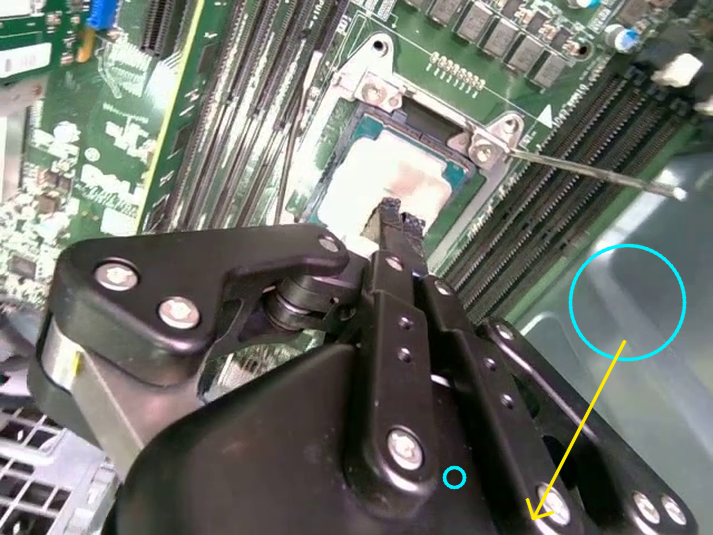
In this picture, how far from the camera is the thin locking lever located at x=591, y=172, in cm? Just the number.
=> 12.5
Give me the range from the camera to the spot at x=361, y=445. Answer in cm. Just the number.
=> 6.1
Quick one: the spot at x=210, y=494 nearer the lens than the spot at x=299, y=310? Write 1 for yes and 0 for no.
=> 1
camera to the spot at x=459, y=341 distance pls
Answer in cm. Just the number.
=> 9.7
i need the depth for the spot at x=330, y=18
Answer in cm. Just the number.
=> 14.5
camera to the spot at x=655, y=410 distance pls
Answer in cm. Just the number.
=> 13.8
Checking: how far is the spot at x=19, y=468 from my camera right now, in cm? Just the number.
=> 22.6
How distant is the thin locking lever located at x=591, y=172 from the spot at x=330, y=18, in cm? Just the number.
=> 9.5
